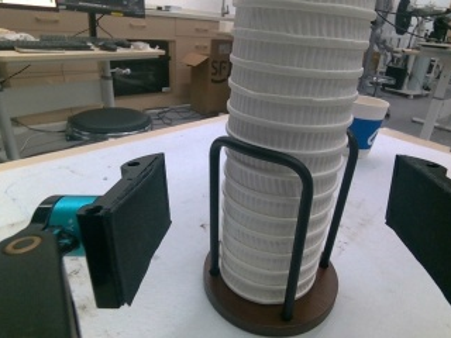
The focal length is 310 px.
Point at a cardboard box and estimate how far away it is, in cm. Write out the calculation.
Pixel: (210, 65)
Edge pixels: (207, 54), (207, 113)
Size in the image = 113 - 54 = 59 px
Physical size: about 50.0 cm
Distance from the camera = focal length * physical size / size in the image = 310 * 50.0 / 59 = 262.7 cm
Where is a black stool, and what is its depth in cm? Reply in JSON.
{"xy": [97, 124], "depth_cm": 115.9}
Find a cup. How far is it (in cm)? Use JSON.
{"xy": [369, 107], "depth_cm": 46.2}
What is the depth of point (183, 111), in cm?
280.8
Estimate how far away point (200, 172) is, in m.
0.413
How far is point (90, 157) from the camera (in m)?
0.426
